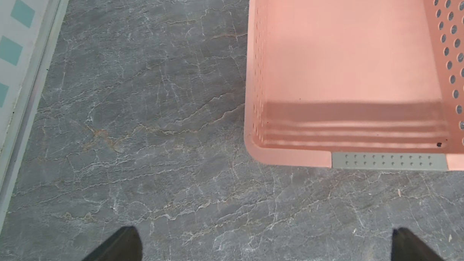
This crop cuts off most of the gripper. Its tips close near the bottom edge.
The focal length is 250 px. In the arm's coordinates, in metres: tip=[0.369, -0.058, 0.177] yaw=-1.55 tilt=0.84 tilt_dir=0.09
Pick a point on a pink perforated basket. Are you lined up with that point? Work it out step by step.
Pink perforated basket: pixel (383, 78)
Going straight down, the gripper lands at: (273, 219)
Error right in the picture ≈ 0.127 m
Error up in the picture ≈ 0.136 m
Picture right, in the arm's axes = (cos(yaw), sin(yaw)) = (cos(-1.55), sin(-1.55)) = (0.021, -1.000)
Picture up, in the arm's axes = (-sin(yaw), cos(yaw)) = (1.000, 0.021)
Move = error right × picture right + error up × picture up = 0.127 × (0.021, -1.000) + 0.136 × (1.000, 0.021) = (0.139, -0.124) m
Goal = tip + move = (0.369, -0.058) + (0.139, -0.124) = (0.508, -0.182) m
Distance to move = √(0.139² + (-0.124)²) = 0.186 m
Lined up (within 0.02 m)? 0.186 ≥ 0.02, so no
